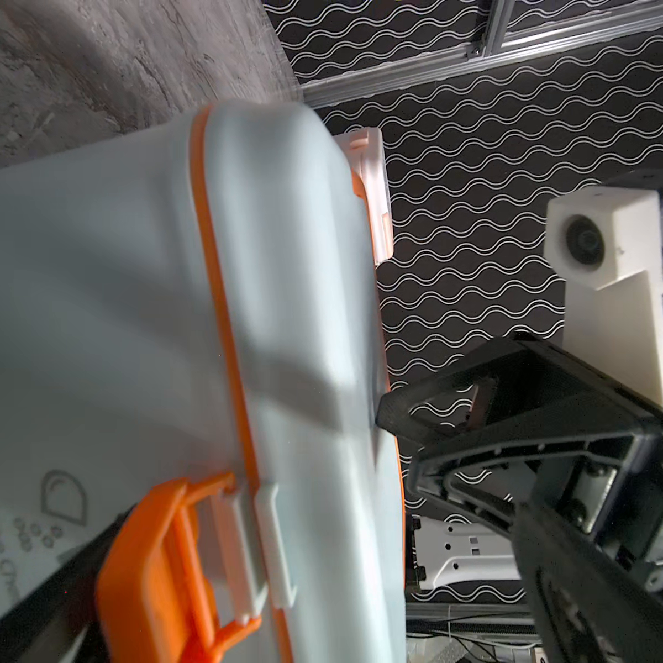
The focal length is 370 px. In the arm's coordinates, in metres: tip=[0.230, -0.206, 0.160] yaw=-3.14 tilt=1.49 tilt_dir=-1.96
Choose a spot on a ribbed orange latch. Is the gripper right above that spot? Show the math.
Ribbed orange latch: pixel (164, 551)
Where the gripper would land: (308, 525)
Gap right in the picture ≈ -0.029 m
Gap up in the picture ≈ -0.010 m
Picture right, in the arm's axes = (cos(yaw), sin(yaw)) = (cos(-3.14), sin(-3.14)) = (-1.000, -0.002)
Picture up, in the arm's axes = (-sin(yaw), cos(yaw)) = (0.002, -1.000)
Move = gap right × picture right + gap up × picture up = -0.029 × (-1.000, -0.002) + (-0.010) × (0.002, -1.000) = (0.029, 0.010) m
New position = tip + move = (0.230, -0.206) + (0.029, 0.010) = (0.259, -0.196) m
Distance to move = √(0.029² + 0.010²) = 0.031 m
Lined up (within 0.02 m)? 0.031 ≥ 0.02, so no
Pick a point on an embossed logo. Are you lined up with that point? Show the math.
Embossed logo: pixel (67, 505)
Where the gripper would land: (308, 525)
Gap right in the picture ≈ -0.002 m
Gap up in the picture ≈ 0.008 m
Picture right, in the arm's axes = (cos(yaw), sin(yaw)) = (cos(-3.14), sin(-3.14)) = (-1.000, -0.002)
Picture up, in the arm's axes = (-sin(yaw), cos(yaw)) = (0.002, -1.000)
Move = gap right × picture right + gap up × picture up = -0.002 × (-1.000, -0.002) + 0.008 × (0.002, -1.000) = (0.002, -0.008) m
New position = tip + move = (0.230, -0.206) + (0.002, -0.008) = (0.232, -0.214) m
Distance to move = √(0.002² + (-0.008)²) = 0.008 m
Lined up (within 0.02 m)? 0.008 < 0.02, so yes
